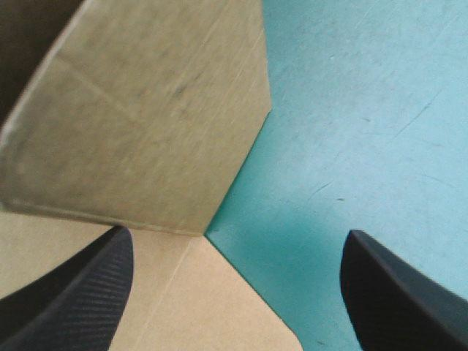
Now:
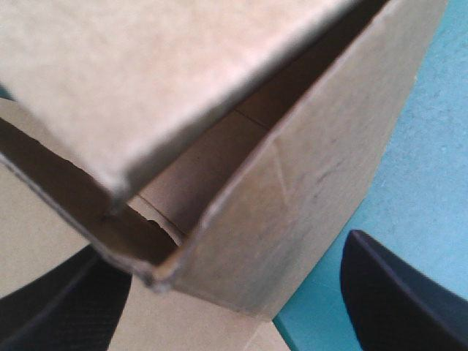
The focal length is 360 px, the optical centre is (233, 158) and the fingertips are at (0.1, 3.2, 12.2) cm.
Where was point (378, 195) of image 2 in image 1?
[281, 109]
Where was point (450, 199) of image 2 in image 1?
[342, 102]
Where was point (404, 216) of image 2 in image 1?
[304, 124]
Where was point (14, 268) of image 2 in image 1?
out of view
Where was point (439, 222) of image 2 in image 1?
[334, 124]
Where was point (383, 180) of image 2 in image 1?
[283, 95]
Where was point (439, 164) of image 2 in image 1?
[329, 72]
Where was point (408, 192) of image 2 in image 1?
[305, 102]
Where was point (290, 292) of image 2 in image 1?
[212, 206]
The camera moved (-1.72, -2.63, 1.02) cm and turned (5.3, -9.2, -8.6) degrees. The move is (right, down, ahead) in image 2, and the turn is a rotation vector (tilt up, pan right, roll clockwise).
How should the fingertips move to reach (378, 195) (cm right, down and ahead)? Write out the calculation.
In image 1: (281, 109)
Lens distortion: small
Without the rotation = (281, 109) rotated by (-5.3, 9.2, 8.6) degrees = (345, 154)
Parallax in y = 154 - 195 = -41 px
Pixels from centre = 154 - 158 = -4 px
Depth = (focal length * move down - pixels from centre * move ahead) / parallax = (360 * (-2.63) - (-4) * 1.02) / (-41) = (-946.8 - (-4.08)) / (-41) = -942.72 / (-41) = 23.0 cm
Right of the camera = (x - centre x) * depth / focal length = (378 - 233) * 23.0 / 360 = 9.3 cm
Down from the camera = (y - centre y) * depth / focal length = (195 - 158) * 23.0 / 360 = 2.4 cm
Offset = (right, down, depth) - fingertips = (9.3, 2.4, 23.0) - (0.1, 3.2, 12.2) = (9.2, -0.8, 10.8) cm
Is that point where the fingertips would close? no
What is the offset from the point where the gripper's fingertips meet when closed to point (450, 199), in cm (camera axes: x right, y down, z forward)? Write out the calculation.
In image 1: (342, 102)
Lens distortion: small
Without the rotation = (342, 102) rotated by (-5.3, 9.2, 8.6) degrees = (413, 155)
Parallax in y = 155 - 199 = -44 px
Pixels from centre = 155 - 158 = -3 px
Depth = (focal length * move down - pixels from centre * move ahead) / parallax = (360 * (-2.63) - (-3) * 1.02) / (-44) = (-946.8 - (-3.06)) / (-44) = -943.74 / (-44) = 21.4 cm
Right of the camera ≈ 12.7 cm
Down from the camera ≈ 2.4 cm
Offset = (right, down, depth) - fingertips = (12.7, 2.4, 21.4) - (0.1, 3.2, 12.2) = (12.6, -0.8, 9.2) cm
Is that point where the fingertips would close? no
